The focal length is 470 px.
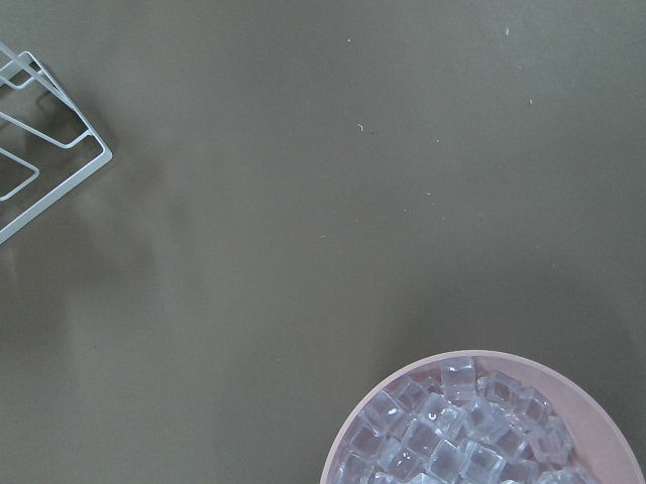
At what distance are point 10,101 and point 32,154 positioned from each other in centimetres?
6.1

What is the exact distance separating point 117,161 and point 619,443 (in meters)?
0.443

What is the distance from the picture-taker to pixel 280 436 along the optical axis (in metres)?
0.382

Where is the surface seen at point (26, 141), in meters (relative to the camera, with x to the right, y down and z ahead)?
(-0.272, -0.094, 0.429)

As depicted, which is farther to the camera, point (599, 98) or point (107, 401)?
point (599, 98)

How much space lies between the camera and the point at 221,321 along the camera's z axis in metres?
0.400

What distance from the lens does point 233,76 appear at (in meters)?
0.438

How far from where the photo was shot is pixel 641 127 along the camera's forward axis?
1.368 feet

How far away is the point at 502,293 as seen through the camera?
39.6 centimetres

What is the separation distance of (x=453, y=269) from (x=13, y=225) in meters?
0.387

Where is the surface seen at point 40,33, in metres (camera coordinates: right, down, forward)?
(-0.273, -0.204, 0.451)

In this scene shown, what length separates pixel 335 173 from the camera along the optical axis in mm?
419

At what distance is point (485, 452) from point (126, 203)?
353mm

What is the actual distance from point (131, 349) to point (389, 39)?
1.189ft

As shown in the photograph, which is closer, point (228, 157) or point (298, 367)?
point (298, 367)

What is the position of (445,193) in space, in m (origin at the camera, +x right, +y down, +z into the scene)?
(0.108, -0.045, 0.413)

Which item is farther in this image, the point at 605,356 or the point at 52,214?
the point at 52,214

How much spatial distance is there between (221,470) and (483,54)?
1.412 ft

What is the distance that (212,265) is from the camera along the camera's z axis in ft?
1.340

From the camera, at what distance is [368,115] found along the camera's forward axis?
427mm

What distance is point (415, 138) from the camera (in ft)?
1.385
